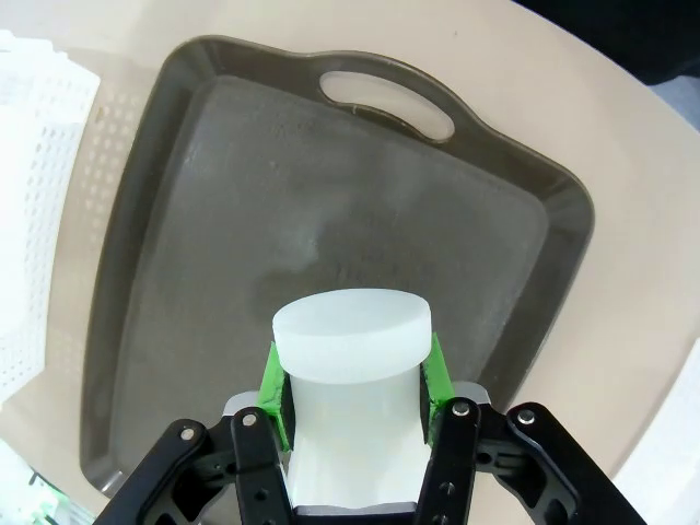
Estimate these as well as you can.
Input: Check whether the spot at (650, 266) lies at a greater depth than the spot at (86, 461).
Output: No
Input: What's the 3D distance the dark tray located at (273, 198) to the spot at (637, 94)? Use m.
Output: About 0.269m
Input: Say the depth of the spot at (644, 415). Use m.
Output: About 0.248m
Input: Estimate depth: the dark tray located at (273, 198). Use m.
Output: About 0.239m
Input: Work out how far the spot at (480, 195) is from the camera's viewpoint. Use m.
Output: About 0.227m
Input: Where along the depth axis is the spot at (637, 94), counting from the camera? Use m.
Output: About 0.211m
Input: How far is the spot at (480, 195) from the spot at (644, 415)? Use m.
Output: About 0.234m
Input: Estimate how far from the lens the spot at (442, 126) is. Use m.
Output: About 0.218m
